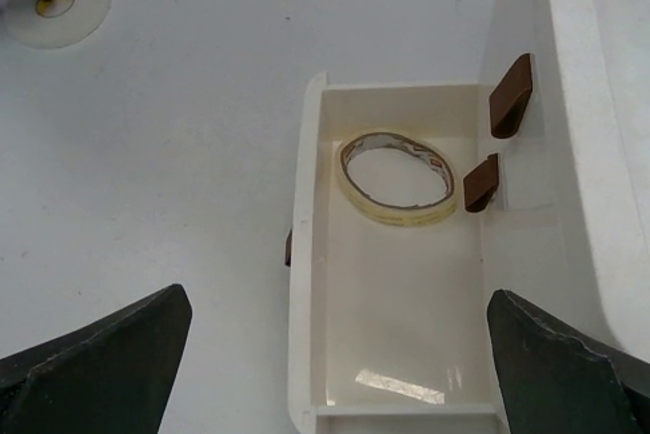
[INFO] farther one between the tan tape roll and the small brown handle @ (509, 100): tan tape roll
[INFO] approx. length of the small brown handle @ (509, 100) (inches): 1.5
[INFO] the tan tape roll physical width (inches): 3.7
